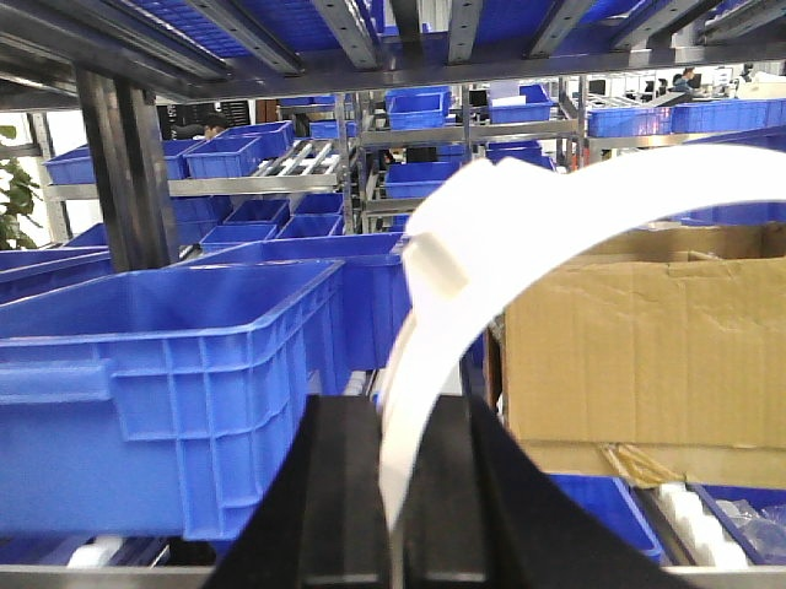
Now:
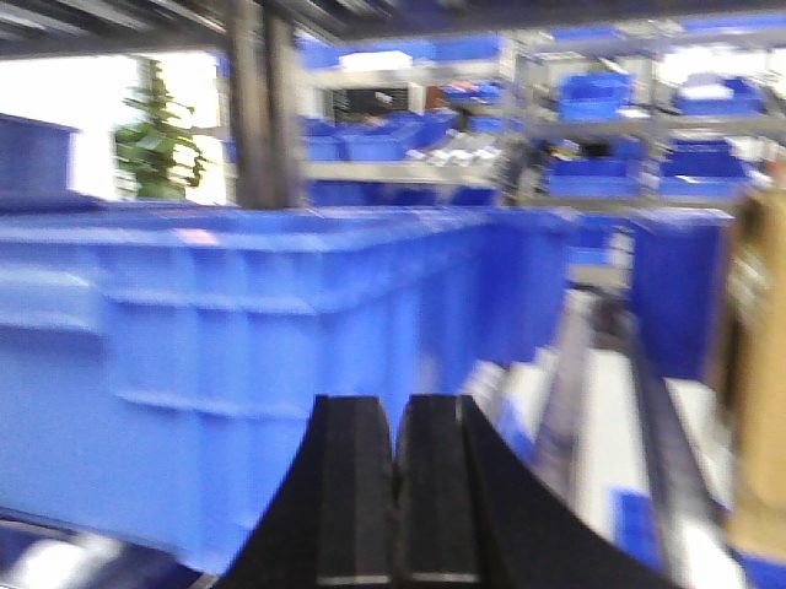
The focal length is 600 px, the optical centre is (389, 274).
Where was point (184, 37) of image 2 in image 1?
[34, 98]
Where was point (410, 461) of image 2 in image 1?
on the gripper
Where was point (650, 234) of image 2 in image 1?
hidden
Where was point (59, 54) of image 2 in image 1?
out of view
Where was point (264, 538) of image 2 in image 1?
on the gripper
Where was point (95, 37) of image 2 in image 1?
out of view
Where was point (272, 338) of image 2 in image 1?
[224, 385]
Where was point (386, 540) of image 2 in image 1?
on the gripper
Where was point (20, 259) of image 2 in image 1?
[41, 358]
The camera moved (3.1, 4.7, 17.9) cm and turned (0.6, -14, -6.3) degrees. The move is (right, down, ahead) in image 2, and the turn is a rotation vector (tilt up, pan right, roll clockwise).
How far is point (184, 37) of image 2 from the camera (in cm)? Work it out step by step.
In image 1: (34, 98)
Lens distortion: small
Corrected for the turn = (34, 98) rotated by (-0.6, 14, 6.3) degrees = (229, 95)
Parallax in y = 95 − 37 = 58 px
Pixels from centre = 95 − 274 = -179 px
Depth = (focal length × move down − pixels from centre × move ahead) / parallax = (600 × 4.7 − (-179) × 17.9) / 58 = (2820 − (-3204.1)) / 58 = 6024.1 / 58 = 103.9 cm
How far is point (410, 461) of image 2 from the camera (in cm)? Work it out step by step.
In image 1: it moves with the camera, so can't triangulate
Depth ≈ 9.3 cm
